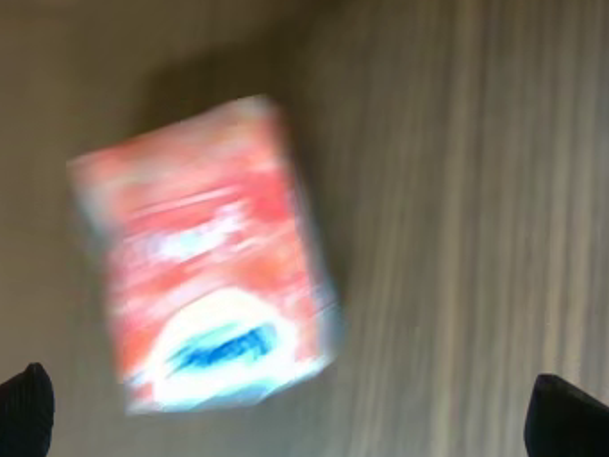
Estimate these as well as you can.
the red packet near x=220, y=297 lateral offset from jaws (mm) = 18 to the left
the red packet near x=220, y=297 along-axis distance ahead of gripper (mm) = 51
